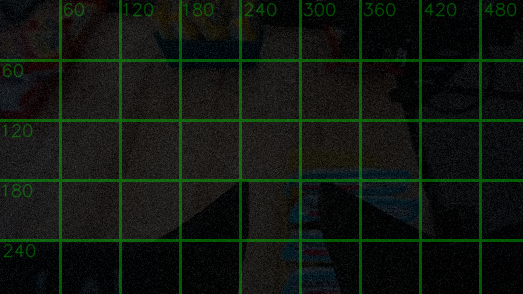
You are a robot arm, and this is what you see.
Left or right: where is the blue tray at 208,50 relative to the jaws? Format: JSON {"value": "left"}
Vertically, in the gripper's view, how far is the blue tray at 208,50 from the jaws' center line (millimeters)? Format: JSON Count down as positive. {"down_mm": -60}
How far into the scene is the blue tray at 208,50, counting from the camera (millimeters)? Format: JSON {"value_mm": 460}
